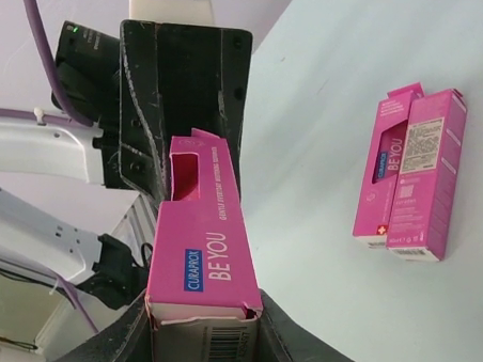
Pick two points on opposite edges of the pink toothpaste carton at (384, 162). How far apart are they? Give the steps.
Real size ≈ 3.2 cm
Edges: (367, 158), (398, 166)
Size in pixels = √((398 - 367)² + (166 - 158)²) = 32 px
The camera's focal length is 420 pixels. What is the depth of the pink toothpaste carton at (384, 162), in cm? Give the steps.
Depth = focal length · real size / size in pixels = 420 · 3.2 / 32 = 42.0 cm
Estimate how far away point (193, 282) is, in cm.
12.0
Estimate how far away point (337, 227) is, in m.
0.465
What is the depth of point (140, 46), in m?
0.253
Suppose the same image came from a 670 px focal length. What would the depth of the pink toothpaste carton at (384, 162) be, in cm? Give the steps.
Depth = focal length · real size / size in pixels = 670 · 3.2 / 32 = 67.0 cm
